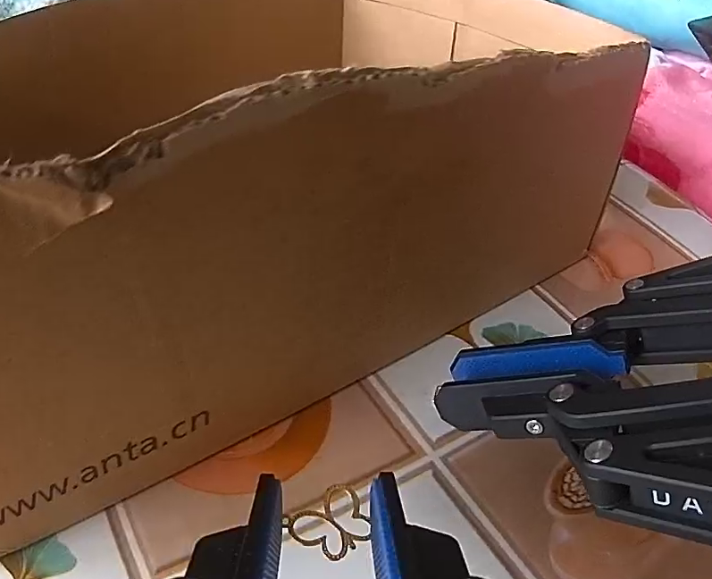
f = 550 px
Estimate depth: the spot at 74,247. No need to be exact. About 92mm.
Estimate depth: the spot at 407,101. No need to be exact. About 121mm.
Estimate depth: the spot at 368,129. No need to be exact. About 119mm.
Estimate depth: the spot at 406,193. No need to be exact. About 140mm.
